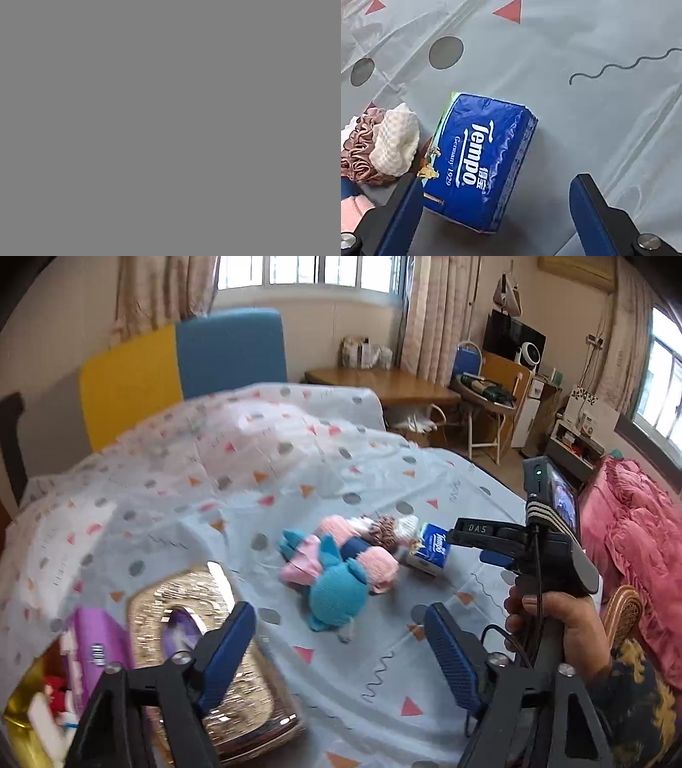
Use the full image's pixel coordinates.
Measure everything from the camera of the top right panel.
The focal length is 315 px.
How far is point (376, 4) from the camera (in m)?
0.325
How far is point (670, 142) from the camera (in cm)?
15.6
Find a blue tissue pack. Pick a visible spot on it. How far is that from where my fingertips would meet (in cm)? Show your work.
Where the fingertips would meet: pixel (498, 181), depth: about 12.9 cm
Blue tissue pack: pixel (481, 162), depth: about 16.6 cm
Ahead = object depth - fingertip depth = 16.6 - 12.9 = 3.7 cm
Right of the fingertips: about -0.8 cm
Down from the fingertips: about -0.1 cm
Distance = sqrt(ahead^2 + right^2 + down^2) = sqrt(3.7^2 + (-0.8)^2 + (-0.1)^2) = 3.8 cm
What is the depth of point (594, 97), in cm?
18.8
